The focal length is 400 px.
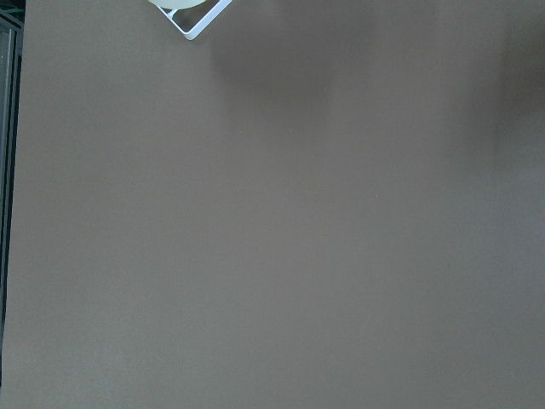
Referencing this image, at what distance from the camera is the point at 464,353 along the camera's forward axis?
1.180 ft

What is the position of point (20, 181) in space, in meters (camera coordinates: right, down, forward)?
(-0.244, -0.025, 0.381)

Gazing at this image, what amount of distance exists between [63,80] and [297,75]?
22.3 centimetres

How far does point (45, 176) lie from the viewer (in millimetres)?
379

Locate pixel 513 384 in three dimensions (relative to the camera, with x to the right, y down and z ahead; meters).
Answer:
(0.219, 0.162, 0.358)

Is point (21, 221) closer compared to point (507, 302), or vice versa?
point (507, 302)

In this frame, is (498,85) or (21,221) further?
(21,221)

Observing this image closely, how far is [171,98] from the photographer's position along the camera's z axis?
37.2cm

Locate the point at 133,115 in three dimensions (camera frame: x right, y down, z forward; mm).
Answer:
(-132, -86, 374)

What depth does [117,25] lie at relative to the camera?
37.3 cm

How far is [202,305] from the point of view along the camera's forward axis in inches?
14.68

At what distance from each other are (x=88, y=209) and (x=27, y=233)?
6.5cm

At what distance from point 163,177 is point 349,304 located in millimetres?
209

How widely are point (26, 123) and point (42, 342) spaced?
212 mm

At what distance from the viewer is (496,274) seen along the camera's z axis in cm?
35.7

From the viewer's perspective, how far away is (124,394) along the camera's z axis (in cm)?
37.8

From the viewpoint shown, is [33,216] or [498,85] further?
[33,216]

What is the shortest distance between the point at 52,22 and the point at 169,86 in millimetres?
131

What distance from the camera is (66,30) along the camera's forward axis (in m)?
0.38

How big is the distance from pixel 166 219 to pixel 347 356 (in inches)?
8.33

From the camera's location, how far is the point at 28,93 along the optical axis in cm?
38.0
